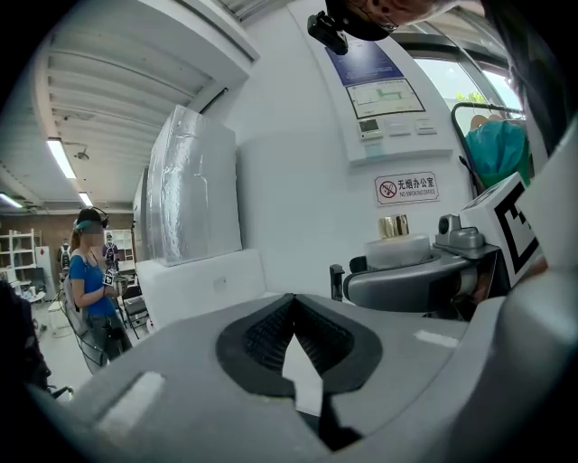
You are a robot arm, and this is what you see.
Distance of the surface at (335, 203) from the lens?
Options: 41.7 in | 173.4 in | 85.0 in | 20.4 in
20.4 in
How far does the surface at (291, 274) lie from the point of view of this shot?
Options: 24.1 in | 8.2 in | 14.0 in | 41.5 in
24.1 in
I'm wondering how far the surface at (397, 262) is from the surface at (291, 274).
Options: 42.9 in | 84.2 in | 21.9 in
21.9 in
